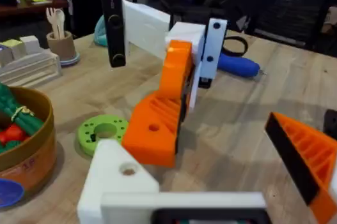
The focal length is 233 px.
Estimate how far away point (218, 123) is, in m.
0.454
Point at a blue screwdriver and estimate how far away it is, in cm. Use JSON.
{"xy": [239, 65], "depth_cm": 59.8}
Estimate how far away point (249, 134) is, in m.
0.435
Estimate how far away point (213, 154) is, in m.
0.388
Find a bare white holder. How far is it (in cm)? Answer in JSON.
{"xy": [115, 180], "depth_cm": 10.3}
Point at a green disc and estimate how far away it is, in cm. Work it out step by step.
Pixel: (103, 131)
Opposite edges: (79, 141), (126, 121)
Apparent span = sqrt((126 - 79)^2 + (141 - 121)^2) = 51 px
True span ≈ 8.5 cm
Distance from the camera = focal length * true span / apparent span = 233 * 8.5 / 51 = 38.8 cm
